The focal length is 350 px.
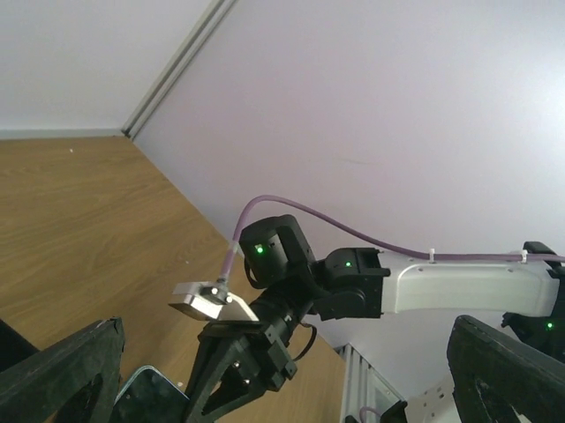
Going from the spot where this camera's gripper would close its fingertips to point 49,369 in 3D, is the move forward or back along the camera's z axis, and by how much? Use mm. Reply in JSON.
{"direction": "back", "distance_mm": 28}

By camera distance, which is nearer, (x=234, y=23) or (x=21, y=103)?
(x=21, y=103)

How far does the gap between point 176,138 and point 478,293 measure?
26.63 inches

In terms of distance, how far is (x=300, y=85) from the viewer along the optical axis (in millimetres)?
706

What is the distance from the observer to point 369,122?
0.69 metres

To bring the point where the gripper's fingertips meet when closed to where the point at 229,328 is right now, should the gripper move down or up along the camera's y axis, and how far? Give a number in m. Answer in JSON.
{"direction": "down", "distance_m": 0.081}

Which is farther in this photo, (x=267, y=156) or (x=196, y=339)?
(x=267, y=156)

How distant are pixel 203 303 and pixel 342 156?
488mm

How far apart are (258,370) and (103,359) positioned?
0.28 meters

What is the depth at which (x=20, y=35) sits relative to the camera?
1.448ft

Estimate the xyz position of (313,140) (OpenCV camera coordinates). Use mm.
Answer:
(68, -156, 726)

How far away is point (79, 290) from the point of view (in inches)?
16.72

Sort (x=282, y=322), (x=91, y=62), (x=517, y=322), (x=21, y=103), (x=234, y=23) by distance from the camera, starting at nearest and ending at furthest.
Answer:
(x=282, y=322) < (x=517, y=322) < (x=21, y=103) < (x=91, y=62) < (x=234, y=23)

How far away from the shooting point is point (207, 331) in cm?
36.5

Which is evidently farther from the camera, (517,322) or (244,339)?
(517,322)

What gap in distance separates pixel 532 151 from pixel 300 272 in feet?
1.76

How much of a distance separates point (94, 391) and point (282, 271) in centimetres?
30.8

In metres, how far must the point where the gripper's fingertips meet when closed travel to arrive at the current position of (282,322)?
0.29

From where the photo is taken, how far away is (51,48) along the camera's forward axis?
19.28 inches

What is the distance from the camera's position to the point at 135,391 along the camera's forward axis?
0.27 meters

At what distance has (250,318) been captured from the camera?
13.69 inches

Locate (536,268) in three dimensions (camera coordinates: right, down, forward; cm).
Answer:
(26.8, 5.6, 35.9)

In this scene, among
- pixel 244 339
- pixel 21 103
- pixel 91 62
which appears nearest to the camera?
pixel 244 339

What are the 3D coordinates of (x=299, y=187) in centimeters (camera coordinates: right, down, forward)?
(4.0, -6.1, 75.5)

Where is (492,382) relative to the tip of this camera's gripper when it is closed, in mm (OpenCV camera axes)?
(45, 3, -20)

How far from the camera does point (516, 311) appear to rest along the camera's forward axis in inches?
14.35

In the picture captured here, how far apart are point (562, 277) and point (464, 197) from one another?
355 millimetres
